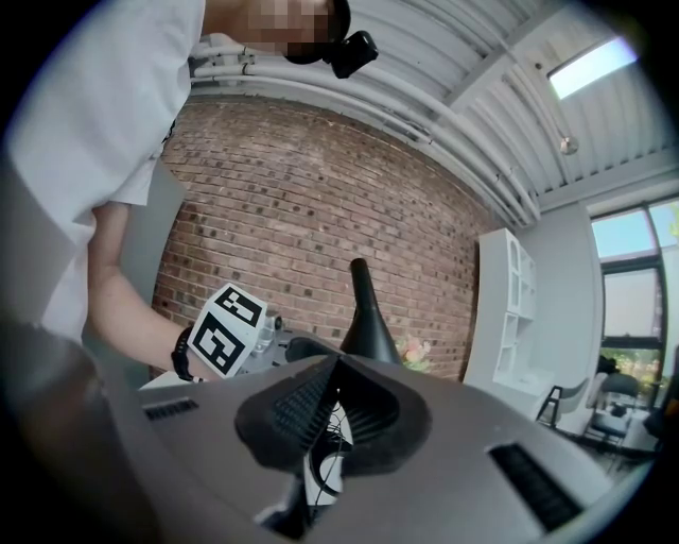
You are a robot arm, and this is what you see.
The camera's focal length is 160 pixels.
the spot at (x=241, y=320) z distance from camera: 139 mm
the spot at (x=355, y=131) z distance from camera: 988 mm
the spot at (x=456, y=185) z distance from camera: 1262 mm
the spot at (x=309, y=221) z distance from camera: 819 mm
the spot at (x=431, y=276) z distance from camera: 1022 mm
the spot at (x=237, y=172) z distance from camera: 729 mm
